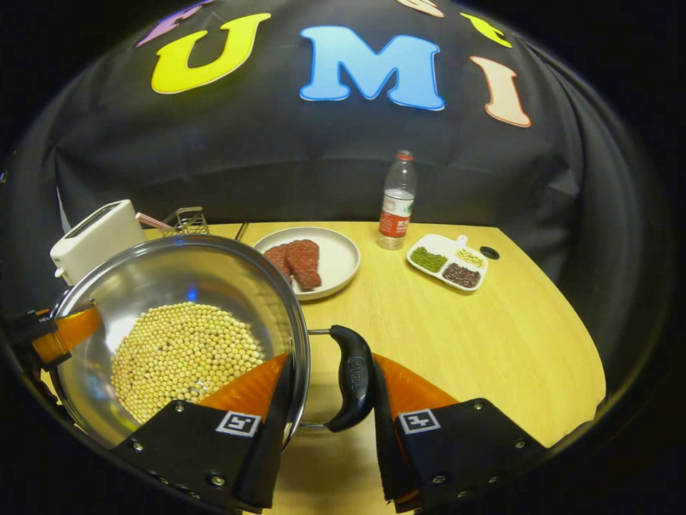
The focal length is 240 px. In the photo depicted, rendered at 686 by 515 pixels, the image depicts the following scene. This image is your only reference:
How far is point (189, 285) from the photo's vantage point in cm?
21.2

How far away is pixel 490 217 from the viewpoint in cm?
59.9

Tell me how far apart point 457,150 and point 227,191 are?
60.9cm

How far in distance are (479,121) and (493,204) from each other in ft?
0.92

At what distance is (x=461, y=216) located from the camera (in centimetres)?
59.9

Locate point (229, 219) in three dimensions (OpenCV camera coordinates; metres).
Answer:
(-0.309, -0.119, 0.562)

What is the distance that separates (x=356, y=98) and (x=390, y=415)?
0.59 metres

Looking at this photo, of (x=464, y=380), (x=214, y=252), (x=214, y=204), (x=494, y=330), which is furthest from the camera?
(x=214, y=204)

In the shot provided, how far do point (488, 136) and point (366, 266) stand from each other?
0.53 metres

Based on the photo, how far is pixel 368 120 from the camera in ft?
1.45

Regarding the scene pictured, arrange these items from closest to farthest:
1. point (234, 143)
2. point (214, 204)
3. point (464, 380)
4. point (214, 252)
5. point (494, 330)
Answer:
point (214, 252) < point (464, 380) < point (494, 330) < point (234, 143) < point (214, 204)

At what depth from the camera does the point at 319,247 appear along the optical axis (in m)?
0.47

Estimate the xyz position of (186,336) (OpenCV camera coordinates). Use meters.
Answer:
(-0.156, 0.090, 0.178)

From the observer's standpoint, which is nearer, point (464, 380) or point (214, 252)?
point (214, 252)

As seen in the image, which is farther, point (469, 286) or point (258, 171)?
point (258, 171)

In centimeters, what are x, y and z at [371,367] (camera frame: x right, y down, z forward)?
(1.8, 7.1, 11.6)

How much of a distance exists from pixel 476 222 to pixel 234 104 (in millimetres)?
752

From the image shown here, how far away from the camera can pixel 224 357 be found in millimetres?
170

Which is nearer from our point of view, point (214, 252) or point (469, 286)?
point (214, 252)

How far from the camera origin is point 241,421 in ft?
0.18

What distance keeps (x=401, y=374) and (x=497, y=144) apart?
2.266ft

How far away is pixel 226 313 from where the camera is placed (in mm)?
209

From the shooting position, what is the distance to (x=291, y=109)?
40.9 cm
